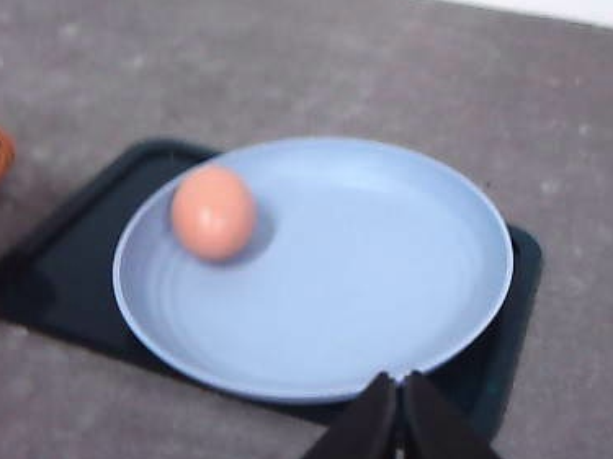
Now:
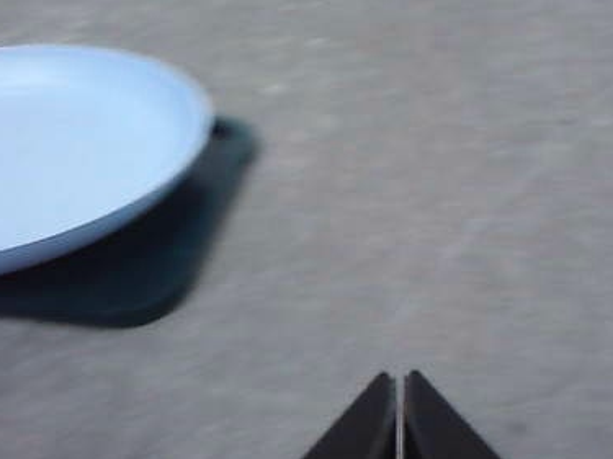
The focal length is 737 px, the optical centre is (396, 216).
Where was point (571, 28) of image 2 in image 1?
out of view
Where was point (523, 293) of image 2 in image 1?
out of view
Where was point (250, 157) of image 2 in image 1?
[535, 274]
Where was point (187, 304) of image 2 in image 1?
[497, 445]
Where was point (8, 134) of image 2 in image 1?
[331, 231]
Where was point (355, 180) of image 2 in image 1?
out of view
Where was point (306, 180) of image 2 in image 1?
[592, 307]
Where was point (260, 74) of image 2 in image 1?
[536, 167]
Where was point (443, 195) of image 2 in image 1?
out of view
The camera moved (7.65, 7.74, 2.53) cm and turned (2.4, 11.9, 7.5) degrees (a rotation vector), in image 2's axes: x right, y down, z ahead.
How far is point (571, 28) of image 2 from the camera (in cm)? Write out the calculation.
Same point in image 1: out of view, so can't triangulate
Depth by eye ≈ 62.6 cm
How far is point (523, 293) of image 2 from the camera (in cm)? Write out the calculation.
Same point in image 1: out of view, so can't triangulate
Depth by eye ≈ 32.9 cm
